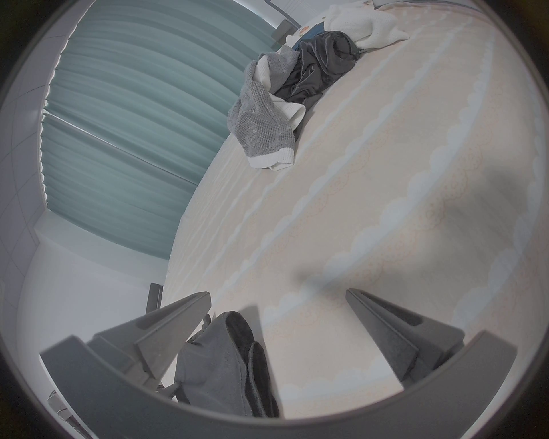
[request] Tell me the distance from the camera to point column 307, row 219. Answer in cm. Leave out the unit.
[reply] 14.5
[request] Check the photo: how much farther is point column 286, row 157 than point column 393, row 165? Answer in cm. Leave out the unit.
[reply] 10.8
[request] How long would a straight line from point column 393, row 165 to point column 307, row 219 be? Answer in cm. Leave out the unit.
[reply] 9.1
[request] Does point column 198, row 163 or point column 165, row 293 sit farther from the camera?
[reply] point column 198, row 163
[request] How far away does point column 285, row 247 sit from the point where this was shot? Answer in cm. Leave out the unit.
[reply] 15.4
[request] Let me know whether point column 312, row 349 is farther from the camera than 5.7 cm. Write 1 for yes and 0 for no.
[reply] 1
